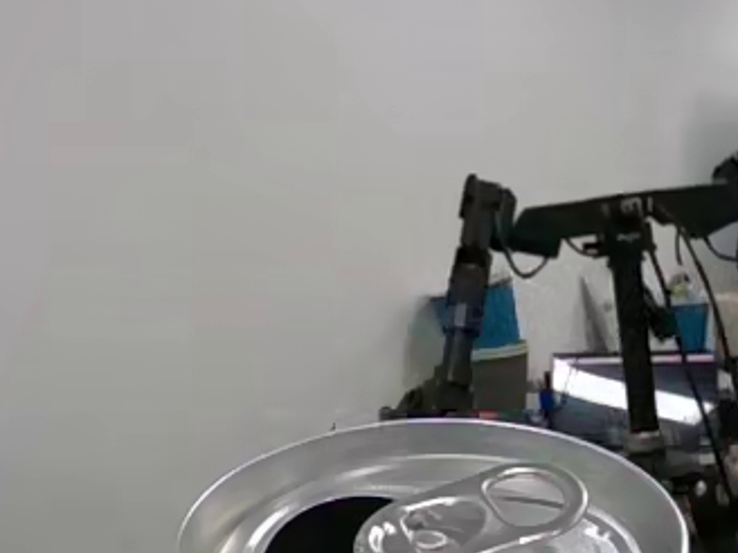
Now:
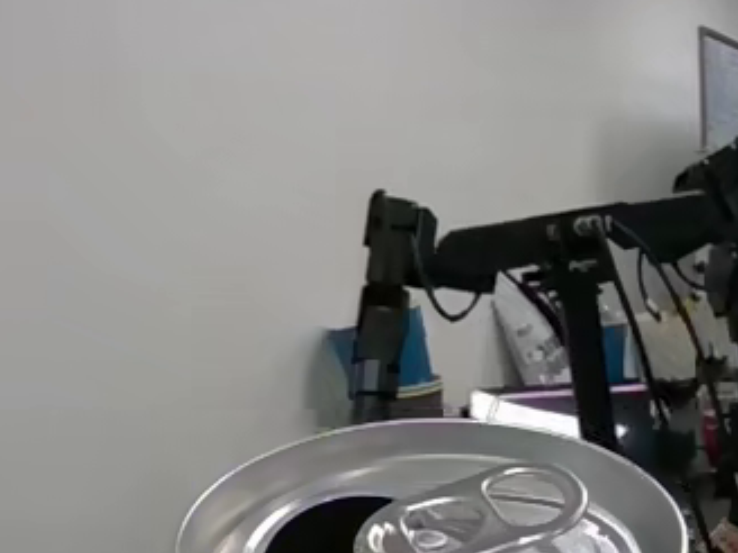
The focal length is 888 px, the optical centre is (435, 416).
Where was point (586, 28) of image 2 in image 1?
[684, 18]
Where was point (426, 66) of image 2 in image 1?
[527, 57]
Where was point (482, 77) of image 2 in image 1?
[580, 67]
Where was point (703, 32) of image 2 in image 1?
out of view
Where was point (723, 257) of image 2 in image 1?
out of view
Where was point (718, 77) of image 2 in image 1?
out of view
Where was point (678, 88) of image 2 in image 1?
out of view
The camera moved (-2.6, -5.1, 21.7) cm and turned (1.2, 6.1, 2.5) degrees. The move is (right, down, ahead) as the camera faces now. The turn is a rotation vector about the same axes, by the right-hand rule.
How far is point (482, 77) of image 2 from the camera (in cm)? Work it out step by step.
In image 1: (580, 67)
Lens distortion: small
Without the rotation = (580, 67) rotated by (-1.2, -6.1, -2.5) degrees = (469, 88)
Disparity in x = 469 - 482 = -13 px
Pixels from centre = 469 - 435 = 34 px
Depth = (focal length * move right - pixels from centre * move ahead) / disparity = (888 * (-2.6) - 34 * 21.7) / (-13) = (-2308.8 - 737.8) / (-13) = -3046.6 / (-13) = 234.4 cm
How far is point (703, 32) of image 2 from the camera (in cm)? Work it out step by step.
In image 1: out of view, so can't triangulate
Estimated depth ≈ 299.5 cm
